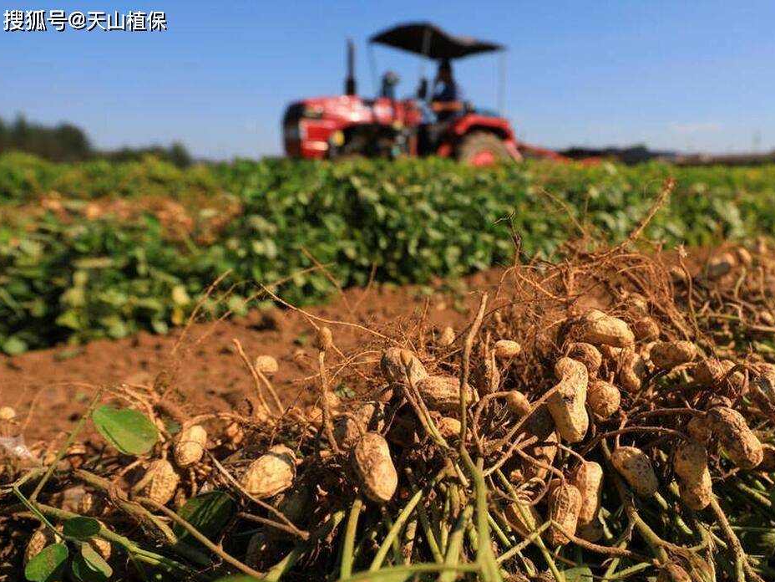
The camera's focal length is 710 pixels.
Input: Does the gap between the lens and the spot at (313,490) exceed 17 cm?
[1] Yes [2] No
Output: 1
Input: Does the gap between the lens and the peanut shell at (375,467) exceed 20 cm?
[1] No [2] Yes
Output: 2
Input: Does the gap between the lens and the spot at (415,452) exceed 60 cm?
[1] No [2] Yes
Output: 1
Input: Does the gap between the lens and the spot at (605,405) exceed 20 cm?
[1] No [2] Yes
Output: 2
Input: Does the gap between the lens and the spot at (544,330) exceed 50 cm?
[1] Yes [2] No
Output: 2
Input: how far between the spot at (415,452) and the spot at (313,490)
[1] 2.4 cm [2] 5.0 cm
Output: 2
